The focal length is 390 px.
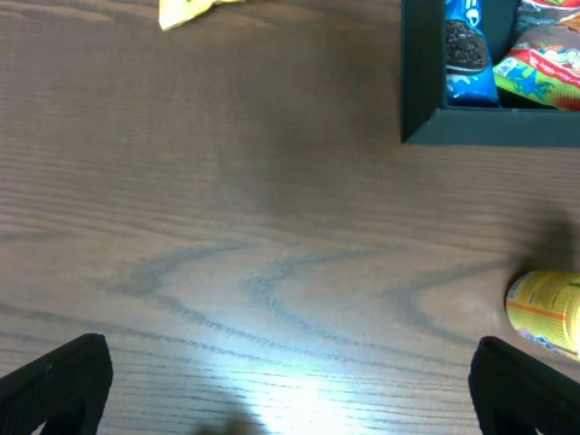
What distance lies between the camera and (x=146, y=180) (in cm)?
31.4

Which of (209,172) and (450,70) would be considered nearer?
(450,70)

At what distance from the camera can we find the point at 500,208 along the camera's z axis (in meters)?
0.309

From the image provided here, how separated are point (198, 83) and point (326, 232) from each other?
160mm

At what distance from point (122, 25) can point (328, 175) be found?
21.3 centimetres

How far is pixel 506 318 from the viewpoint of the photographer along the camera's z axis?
0.303 metres

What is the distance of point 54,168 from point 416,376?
0.331 m

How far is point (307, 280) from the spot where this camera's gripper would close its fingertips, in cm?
21.3

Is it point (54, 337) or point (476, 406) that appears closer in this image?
point (476, 406)

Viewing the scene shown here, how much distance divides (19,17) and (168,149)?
174mm

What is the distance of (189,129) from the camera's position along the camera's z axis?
0.317 m

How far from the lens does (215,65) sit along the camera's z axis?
32.1 centimetres

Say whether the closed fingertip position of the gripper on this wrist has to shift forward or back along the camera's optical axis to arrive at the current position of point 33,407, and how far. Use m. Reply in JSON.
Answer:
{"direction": "back", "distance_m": 0.026}

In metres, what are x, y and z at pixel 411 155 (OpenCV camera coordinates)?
(0.097, -0.050, 0.314)

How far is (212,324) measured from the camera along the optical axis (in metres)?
0.305

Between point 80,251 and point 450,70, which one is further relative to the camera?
point 80,251

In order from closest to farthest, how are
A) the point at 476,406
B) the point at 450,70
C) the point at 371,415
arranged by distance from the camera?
the point at 476,406
the point at 450,70
the point at 371,415

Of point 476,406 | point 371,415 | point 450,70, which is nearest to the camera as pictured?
point 476,406

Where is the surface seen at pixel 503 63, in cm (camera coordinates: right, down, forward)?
(15.5, -11.2, 28.3)

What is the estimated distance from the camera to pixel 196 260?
0.309 meters

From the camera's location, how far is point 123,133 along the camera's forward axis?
318mm

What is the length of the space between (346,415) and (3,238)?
30.6cm

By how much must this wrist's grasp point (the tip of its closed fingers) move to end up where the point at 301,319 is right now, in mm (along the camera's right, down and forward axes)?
(10, 45, 209)

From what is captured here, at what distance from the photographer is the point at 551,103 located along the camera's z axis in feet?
0.944

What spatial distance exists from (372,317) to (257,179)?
14.0cm

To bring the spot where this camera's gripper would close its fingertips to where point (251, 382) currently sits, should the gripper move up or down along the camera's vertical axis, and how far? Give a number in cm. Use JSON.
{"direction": "down", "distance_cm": 9.3}

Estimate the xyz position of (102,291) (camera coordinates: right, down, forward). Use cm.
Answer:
(-14.9, 5.9, 30.7)
